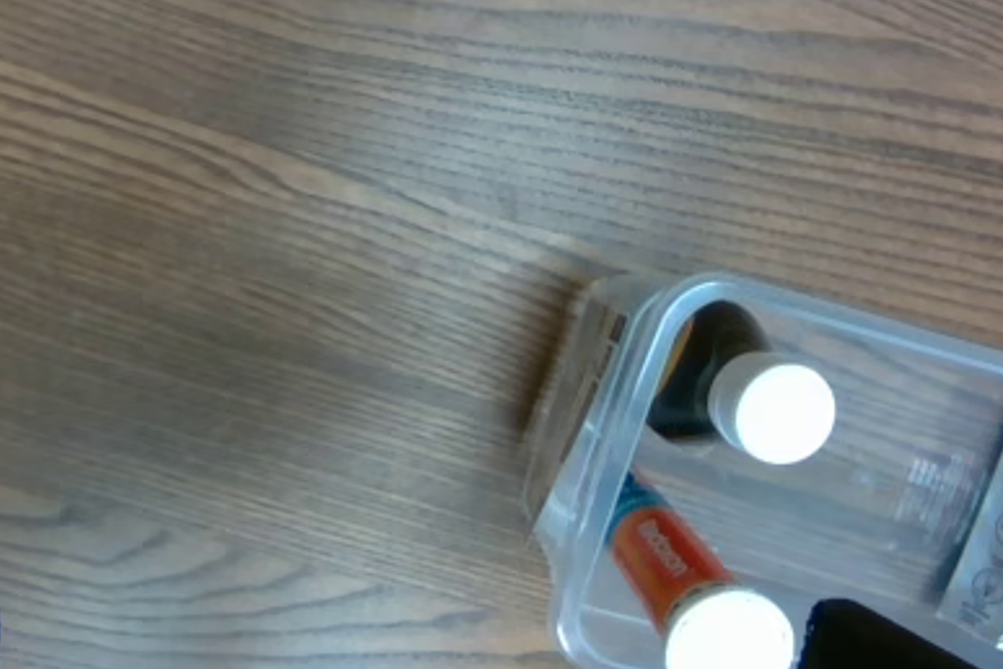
Which half of the photo could you skip when looking for the white cap at 768,395, left or right?
a: right
b: left
b
If the white cap at 768,395 were dragged vertically to the bottom of the photo, would the bottom-right quarter contain it?
a: no
b: yes
b
